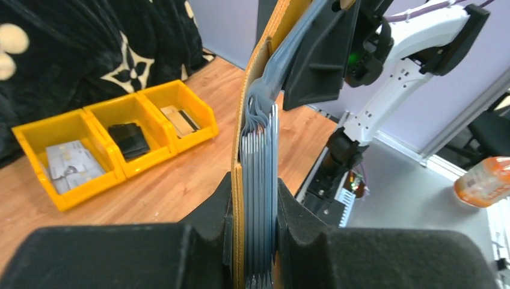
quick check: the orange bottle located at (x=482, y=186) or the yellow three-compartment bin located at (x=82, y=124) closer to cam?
Depth-wise, of the orange bottle located at (x=482, y=186) and the yellow three-compartment bin located at (x=82, y=124), the nearer is the yellow three-compartment bin.
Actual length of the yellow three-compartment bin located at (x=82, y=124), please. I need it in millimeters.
Tip to tip, the yellow three-compartment bin located at (x=82, y=124) measures about 363 millimeters.
